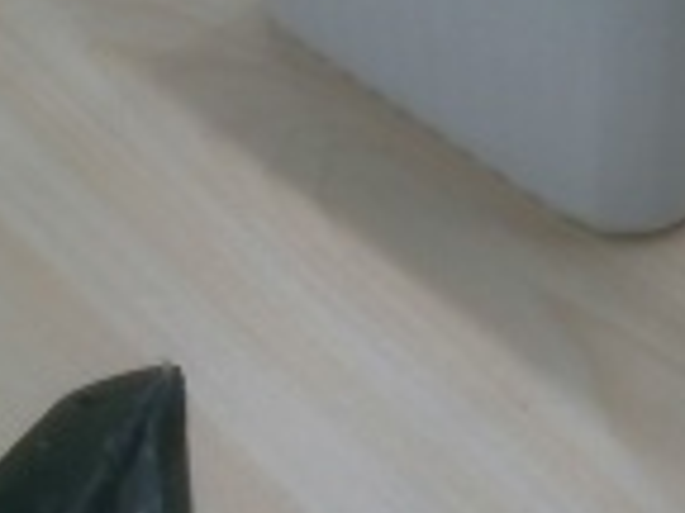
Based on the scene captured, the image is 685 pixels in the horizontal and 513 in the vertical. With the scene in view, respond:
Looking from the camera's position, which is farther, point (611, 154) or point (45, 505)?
point (611, 154)

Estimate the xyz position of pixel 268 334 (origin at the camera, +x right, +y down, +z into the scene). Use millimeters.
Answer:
(-16, 18, 227)

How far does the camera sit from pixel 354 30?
25.6cm

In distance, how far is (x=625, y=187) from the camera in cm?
21.4

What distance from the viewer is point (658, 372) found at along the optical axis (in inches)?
8.10

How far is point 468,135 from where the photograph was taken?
9.47 inches

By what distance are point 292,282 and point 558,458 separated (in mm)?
74

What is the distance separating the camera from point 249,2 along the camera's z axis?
0.309 metres

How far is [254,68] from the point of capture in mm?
288

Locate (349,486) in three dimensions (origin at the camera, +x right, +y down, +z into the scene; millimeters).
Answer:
(2, 45, 199)

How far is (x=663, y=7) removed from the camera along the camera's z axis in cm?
18.0

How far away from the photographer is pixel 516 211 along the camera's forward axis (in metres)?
0.241

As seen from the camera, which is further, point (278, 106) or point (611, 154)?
point (278, 106)

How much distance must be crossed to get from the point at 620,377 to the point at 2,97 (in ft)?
0.610

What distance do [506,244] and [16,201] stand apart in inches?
4.83

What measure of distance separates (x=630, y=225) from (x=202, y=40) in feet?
0.454

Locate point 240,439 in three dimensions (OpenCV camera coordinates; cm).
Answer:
(-2.0, 3.8, 21.1)

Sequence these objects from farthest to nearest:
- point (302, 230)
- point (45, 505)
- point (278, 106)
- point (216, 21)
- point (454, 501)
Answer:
1. point (216, 21)
2. point (278, 106)
3. point (302, 230)
4. point (454, 501)
5. point (45, 505)

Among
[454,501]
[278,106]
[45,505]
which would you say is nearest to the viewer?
[45,505]

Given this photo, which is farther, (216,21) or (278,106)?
(216,21)

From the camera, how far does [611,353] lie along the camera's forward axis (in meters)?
0.210

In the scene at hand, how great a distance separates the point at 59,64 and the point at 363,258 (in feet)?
0.389

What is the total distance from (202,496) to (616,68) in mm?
114
